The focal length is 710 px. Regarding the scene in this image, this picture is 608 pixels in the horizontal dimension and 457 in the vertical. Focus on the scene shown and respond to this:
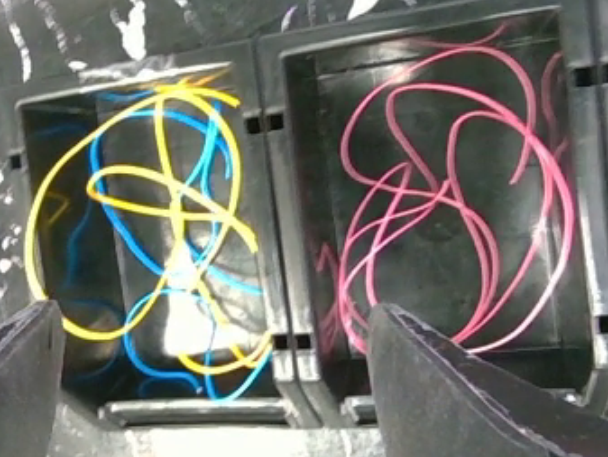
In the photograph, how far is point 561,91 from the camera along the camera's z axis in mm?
277

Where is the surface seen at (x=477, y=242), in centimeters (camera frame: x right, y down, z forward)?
(8.1, 0.7, 34.5)

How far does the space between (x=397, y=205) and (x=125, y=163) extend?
0.147 meters

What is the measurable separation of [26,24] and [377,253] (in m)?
0.231

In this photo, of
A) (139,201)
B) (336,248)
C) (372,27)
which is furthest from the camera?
(139,201)

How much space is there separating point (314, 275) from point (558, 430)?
8.34 inches

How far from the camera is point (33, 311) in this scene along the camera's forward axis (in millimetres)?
130

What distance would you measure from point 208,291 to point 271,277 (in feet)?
0.318

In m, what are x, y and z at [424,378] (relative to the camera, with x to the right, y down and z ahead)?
(0.018, 0.023, 0.111)

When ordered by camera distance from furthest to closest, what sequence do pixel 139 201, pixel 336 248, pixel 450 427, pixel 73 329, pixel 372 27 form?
pixel 139 201 > pixel 336 248 > pixel 73 329 > pixel 372 27 > pixel 450 427

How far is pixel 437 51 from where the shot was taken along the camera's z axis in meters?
0.340

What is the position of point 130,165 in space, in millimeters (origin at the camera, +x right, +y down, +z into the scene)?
(-95, -35, 378)

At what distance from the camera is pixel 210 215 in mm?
368

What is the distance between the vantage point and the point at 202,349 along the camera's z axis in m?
0.381

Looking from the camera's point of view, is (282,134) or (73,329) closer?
(282,134)

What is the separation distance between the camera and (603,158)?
10.27 inches

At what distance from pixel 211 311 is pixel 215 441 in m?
0.074

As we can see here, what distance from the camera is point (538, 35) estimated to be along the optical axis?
33.1 cm

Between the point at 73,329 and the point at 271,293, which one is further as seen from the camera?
the point at 73,329

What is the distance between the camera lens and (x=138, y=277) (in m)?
0.384

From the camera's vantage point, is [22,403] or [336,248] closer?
[22,403]

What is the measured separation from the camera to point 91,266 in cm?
35.6

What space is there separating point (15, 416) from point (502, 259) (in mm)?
275
